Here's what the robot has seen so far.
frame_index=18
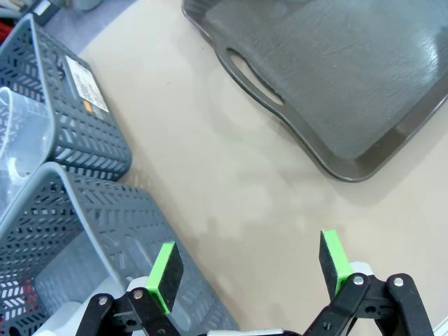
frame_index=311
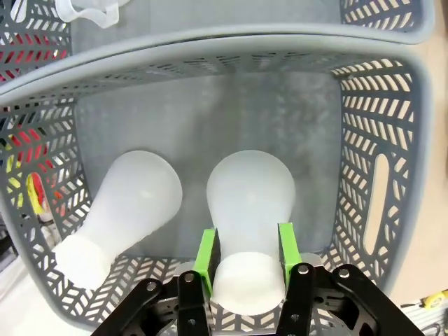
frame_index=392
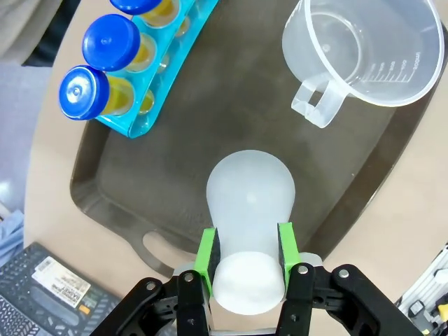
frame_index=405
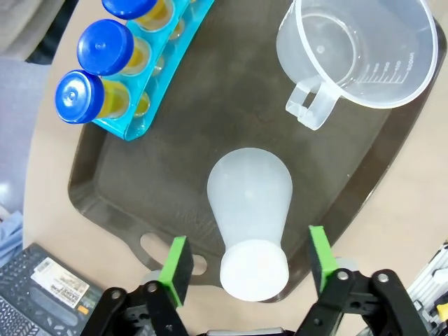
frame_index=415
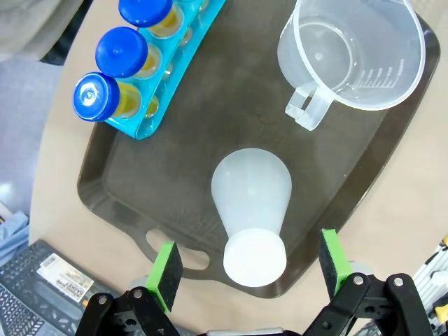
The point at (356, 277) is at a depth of 9.0cm.
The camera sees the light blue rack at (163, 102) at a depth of 24.4cm.
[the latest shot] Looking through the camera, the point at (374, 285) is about 8.6cm away.
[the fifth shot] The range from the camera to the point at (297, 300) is 33.4cm.
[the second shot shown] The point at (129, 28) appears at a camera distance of 21.0cm.
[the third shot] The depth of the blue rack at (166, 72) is 21.8cm.
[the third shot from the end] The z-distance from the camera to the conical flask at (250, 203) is 16.8cm.
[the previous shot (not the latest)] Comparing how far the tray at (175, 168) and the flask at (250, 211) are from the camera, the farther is the tray.
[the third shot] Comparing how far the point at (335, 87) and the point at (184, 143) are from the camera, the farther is the point at (184, 143).
